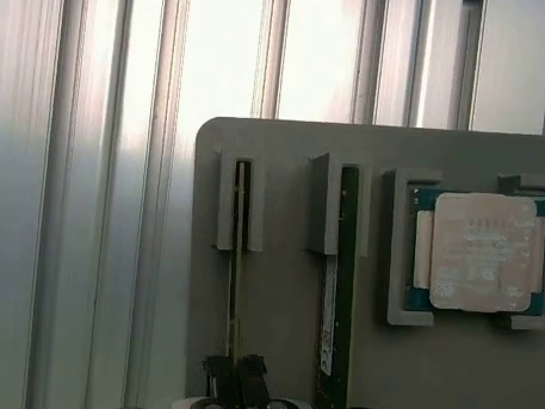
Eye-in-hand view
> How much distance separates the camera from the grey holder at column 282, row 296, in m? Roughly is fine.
Somewhere near 0.18 m.
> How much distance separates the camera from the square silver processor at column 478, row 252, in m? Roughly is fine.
Somewhere near 0.17 m.
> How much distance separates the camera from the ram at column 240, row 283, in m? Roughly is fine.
Somewhere near 0.17 m.
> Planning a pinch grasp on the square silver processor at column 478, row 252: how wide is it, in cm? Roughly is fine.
The square silver processor at column 478, row 252: about 4 cm.
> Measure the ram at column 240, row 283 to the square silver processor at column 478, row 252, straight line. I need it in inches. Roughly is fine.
Estimated: 3 in.
